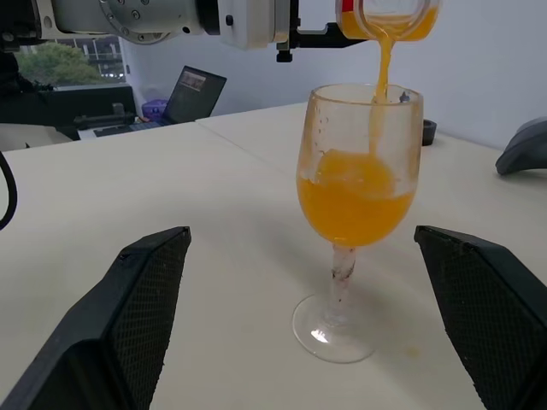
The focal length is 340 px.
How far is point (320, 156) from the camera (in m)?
0.18
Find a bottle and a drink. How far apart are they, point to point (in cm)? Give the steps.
Bottle: at (361, 23), depth ≈ 17.3 cm
Drink: at (352, 205), depth ≈ 17.7 cm
Difference in the image plane ≈ 9.5 cm
Depth difference = 17.7 - 17.3 = 0.4 cm
Distance = √(difference in the image plane² + depth difference²) = √(9.5² + 0.4²) = 9.5 cm
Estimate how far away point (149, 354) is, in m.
0.07
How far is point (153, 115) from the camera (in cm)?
112.0
